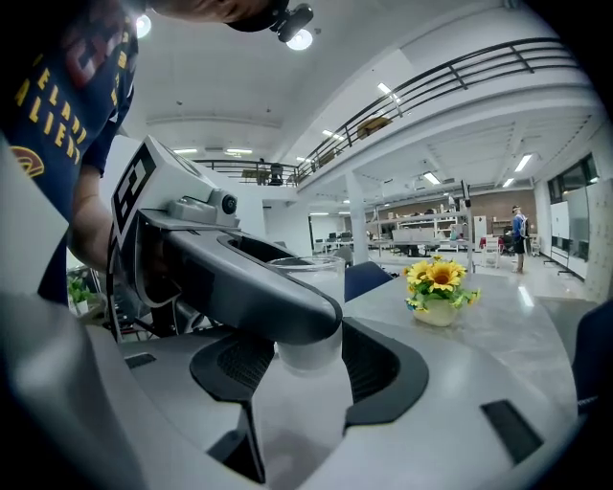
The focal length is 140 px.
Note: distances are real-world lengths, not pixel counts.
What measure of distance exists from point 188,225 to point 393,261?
3.377 metres

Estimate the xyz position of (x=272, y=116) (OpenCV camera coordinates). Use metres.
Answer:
(-1.293, -4.807, 4.218)

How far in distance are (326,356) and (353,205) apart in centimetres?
330.5

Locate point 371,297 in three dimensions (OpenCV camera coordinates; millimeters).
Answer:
(262, 214, 545)

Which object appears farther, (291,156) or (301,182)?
(291,156)

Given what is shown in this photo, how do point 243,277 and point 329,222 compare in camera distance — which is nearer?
point 243,277

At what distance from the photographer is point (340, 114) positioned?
4049 mm

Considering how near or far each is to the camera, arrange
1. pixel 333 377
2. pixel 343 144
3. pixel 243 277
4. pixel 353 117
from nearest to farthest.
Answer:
pixel 243 277 < pixel 333 377 < pixel 353 117 < pixel 343 144

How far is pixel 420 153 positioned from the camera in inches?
86.62

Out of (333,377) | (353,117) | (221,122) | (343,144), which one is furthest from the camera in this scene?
(221,122)

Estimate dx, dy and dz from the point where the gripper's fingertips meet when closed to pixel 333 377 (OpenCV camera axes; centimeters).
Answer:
(5.5, 18.9, 10.0)

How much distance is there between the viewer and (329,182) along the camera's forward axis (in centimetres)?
362.7

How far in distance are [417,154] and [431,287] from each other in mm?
3434

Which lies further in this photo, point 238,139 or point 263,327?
point 238,139

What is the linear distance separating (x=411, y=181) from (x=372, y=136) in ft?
3.653

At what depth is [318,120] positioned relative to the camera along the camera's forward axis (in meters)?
4.331

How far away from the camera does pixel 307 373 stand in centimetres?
6.7

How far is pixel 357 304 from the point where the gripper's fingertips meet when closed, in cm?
47.3

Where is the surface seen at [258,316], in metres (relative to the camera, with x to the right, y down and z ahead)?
(-0.027, 0.039, 0.073)

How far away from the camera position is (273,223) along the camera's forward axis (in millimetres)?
4976

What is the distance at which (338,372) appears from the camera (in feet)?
0.709

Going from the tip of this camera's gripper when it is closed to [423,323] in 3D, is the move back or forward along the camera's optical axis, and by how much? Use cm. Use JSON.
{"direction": "forward", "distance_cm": 19.7}

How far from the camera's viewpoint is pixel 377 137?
2108 millimetres

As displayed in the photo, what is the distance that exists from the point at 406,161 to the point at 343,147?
1563 millimetres

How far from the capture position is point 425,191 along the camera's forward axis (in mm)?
1916

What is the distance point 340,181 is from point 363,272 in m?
3.464

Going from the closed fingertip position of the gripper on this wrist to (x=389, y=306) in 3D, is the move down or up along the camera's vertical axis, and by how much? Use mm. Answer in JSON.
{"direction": "down", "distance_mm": 161}
